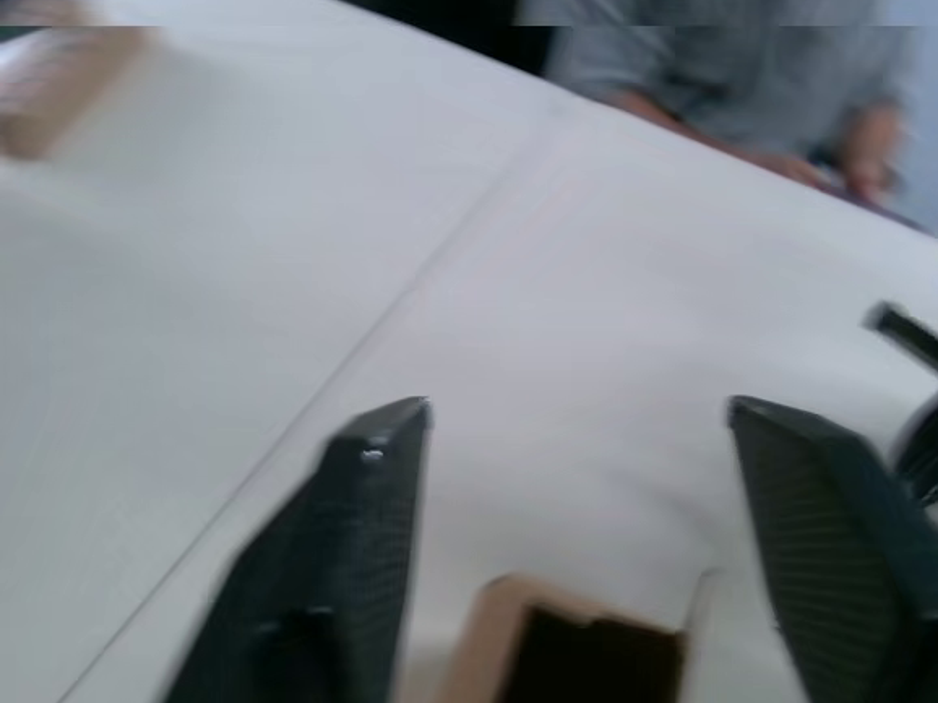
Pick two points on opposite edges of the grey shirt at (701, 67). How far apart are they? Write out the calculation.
True size ≈ 50.7 cm
Edges: (549, 67), (907, 67)
Apparent size = 907 - 549 = 358 px
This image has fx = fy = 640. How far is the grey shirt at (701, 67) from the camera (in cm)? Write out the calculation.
Depth = focal length × true size / apparent size = 640 × 50.7 / 358 = 90.6 cm
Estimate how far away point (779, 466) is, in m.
0.083
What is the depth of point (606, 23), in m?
0.846
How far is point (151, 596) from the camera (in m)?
0.257
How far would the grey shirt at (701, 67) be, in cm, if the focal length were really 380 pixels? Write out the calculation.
Depth = focal length × true size / apparent size = 380 × 50.7 / 358 = 53.8 cm
